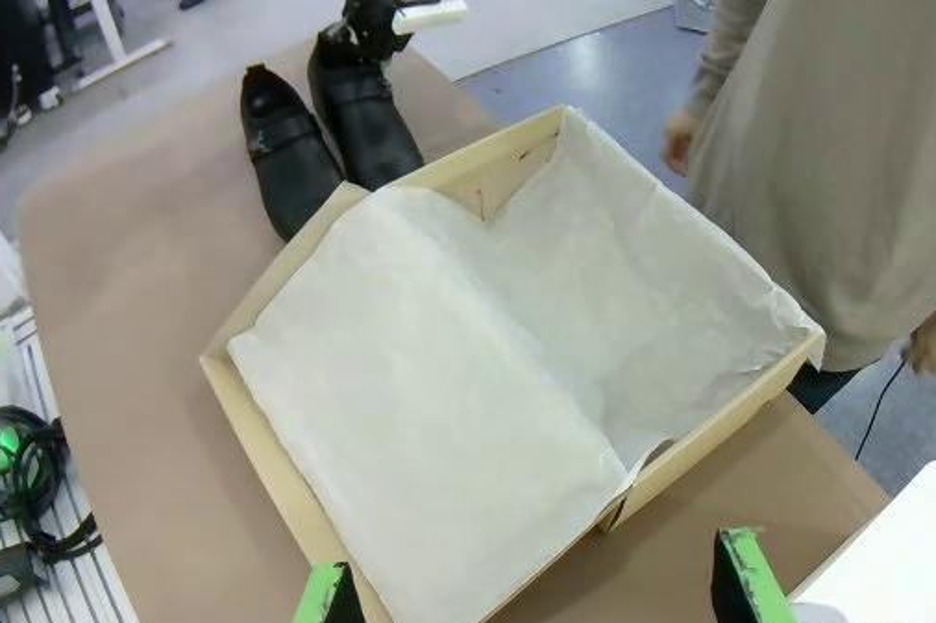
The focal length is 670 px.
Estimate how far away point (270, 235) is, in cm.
67.9
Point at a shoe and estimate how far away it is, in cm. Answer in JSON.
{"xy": [300, 176], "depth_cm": 64.9}
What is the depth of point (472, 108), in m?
0.80
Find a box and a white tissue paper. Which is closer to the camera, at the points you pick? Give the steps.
Box: at (485, 172), depth ≈ 61.8 cm
White tissue paper: at (468, 379), depth ≈ 47.7 cm
Comparison: 47.7 < 61.8
Closer to the camera: white tissue paper
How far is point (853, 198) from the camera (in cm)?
54.1
